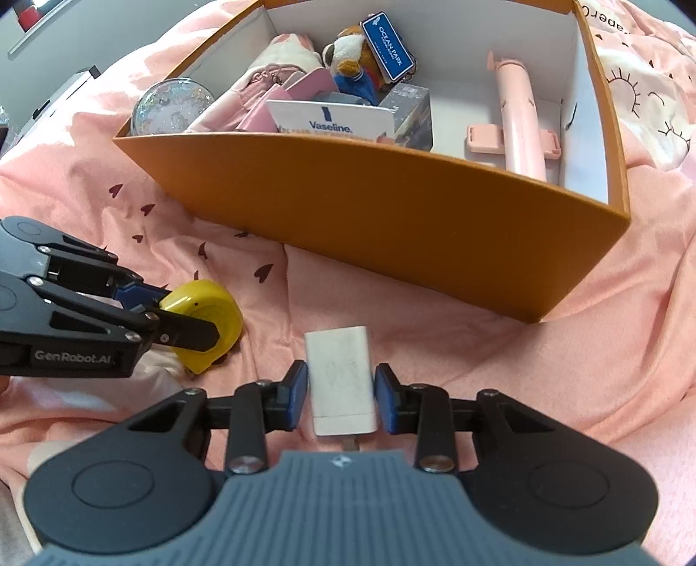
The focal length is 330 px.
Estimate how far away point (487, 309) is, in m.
0.177
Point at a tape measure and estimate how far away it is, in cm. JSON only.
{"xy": [209, 314], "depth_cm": 17.9}
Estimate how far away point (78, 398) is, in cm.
14.2
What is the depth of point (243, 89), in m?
0.183
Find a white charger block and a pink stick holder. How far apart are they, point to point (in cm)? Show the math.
White charger block: pixel (339, 370), depth ≈ 14.6 cm
Pink stick holder: pixel (520, 126), depth ≈ 17.7 cm
Offset across the image ≈ 19.3 cm
Depth offset = 17.7 − 14.6 = 3.1 cm
Total distance = √(offset across the image² + depth offset²) = √(19.3² + 3.1²) = 19.5 cm
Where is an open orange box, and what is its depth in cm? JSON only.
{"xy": [391, 196], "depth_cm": 11.8}
